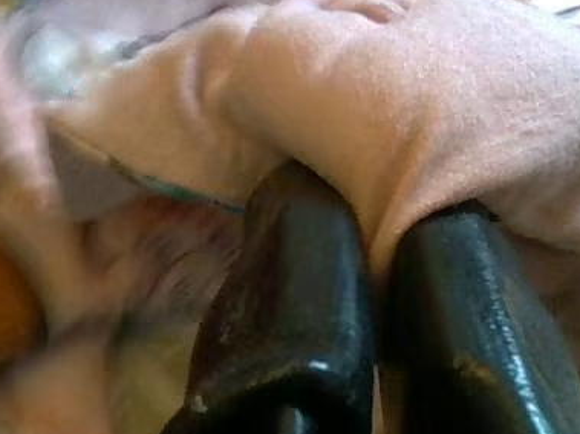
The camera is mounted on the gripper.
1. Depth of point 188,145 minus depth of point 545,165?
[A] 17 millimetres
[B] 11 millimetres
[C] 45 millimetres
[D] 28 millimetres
[D]
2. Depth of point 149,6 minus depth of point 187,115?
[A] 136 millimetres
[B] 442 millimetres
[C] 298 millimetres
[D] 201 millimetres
[B]
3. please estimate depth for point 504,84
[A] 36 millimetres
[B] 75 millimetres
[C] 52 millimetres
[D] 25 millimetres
[B]
